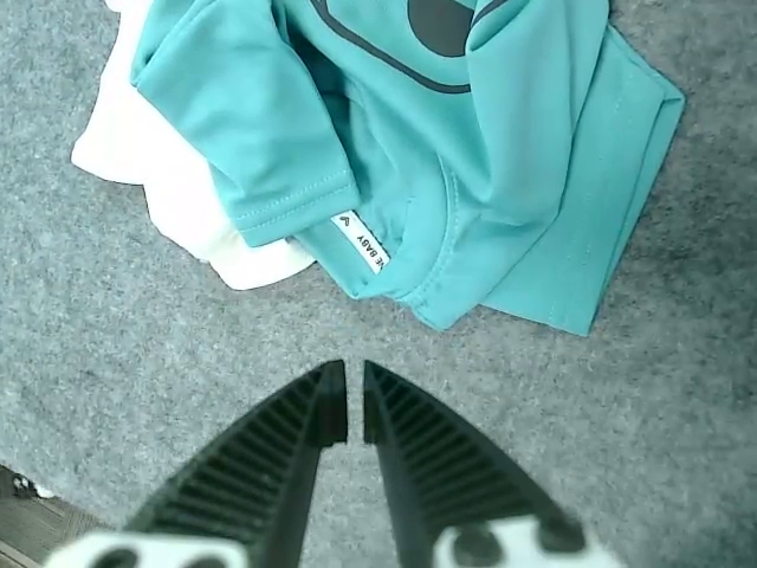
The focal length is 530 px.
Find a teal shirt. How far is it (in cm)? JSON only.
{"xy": [474, 141], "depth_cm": 21.5}
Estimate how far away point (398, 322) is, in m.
0.26
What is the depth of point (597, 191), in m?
0.23
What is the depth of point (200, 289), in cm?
28.2
